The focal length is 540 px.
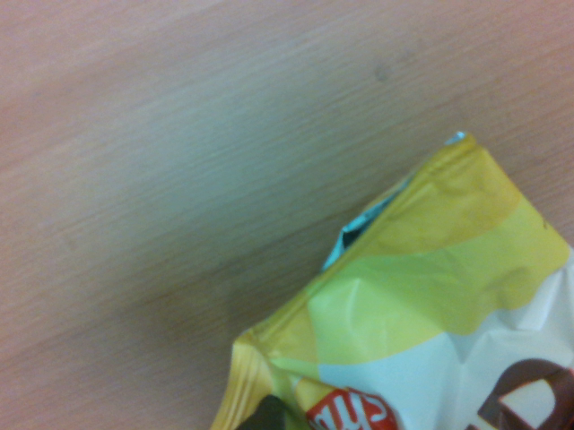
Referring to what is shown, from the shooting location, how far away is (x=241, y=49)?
13.1 centimetres

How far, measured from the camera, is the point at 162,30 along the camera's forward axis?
0.13 metres

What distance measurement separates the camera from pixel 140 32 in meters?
0.13

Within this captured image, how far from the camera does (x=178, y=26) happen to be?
13.1cm

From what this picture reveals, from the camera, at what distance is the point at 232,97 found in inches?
5.19

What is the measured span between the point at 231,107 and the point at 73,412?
85 mm

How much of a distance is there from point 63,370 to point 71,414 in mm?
11

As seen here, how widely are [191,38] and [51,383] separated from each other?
0.09 metres

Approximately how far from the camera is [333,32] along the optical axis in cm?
13.1

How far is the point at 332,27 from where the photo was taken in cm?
13.1

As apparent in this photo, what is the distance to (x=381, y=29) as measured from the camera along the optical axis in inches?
5.15

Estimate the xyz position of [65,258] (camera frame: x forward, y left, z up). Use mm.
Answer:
(133, 54, -12)

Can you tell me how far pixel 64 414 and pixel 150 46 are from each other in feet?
0.30

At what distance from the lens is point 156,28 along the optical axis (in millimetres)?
131

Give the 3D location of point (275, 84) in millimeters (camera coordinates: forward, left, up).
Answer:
(131, 3, 30)

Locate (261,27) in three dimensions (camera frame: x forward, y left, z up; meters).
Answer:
(0.131, 0.006, 0.044)

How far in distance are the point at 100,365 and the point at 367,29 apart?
4.12 inches
